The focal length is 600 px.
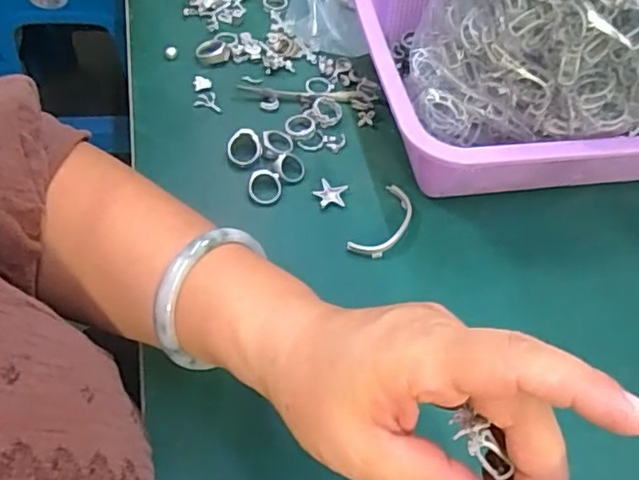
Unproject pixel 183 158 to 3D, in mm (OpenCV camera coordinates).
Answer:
(-100, -61, 443)

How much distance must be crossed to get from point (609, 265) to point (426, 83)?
0.589ft

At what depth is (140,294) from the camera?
0.292 meters

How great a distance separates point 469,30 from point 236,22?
24.8 centimetres

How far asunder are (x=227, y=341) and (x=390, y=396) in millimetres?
78

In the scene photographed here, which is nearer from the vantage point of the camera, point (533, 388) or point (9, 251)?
point (533, 388)

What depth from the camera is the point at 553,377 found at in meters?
0.184

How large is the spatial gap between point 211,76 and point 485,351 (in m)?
0.370

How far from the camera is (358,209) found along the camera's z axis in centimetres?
42.8

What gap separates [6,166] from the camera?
0.259 m

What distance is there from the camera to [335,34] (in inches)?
20.18

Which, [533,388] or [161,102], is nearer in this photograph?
[533,388]

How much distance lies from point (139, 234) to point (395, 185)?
0.677 ft

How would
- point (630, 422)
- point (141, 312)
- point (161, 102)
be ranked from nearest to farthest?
1. point (630, 422)
2. point (141, 312)
3. point (161, 102)

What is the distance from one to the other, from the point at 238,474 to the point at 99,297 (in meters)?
0.116

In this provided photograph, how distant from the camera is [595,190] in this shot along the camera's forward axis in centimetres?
46.0

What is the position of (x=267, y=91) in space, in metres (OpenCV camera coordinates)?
(-0.041, -0.121, 0.479)

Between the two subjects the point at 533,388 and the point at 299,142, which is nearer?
the point at 533,388

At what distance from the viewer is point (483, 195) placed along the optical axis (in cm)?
44.2

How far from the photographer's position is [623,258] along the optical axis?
0.420 m

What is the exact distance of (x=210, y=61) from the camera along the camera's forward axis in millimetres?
494

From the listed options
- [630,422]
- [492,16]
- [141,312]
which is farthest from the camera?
[492,16]

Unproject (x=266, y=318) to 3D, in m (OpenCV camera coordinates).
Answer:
(-0.022, 0.031, 0.251)
